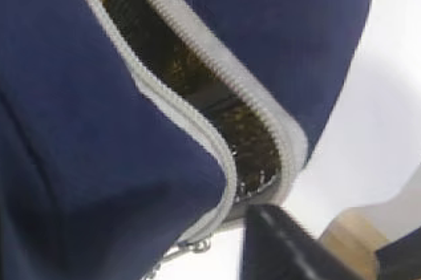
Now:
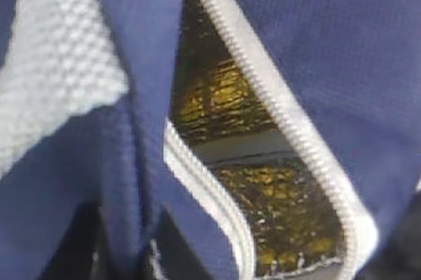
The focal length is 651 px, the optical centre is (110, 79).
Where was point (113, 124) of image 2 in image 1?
out of view
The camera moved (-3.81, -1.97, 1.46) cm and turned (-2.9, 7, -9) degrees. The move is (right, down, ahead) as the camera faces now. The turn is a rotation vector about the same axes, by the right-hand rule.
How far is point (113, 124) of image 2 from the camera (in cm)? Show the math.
In image 1: out of view, so can't triangulate
Depth ≈ 8.8 cm
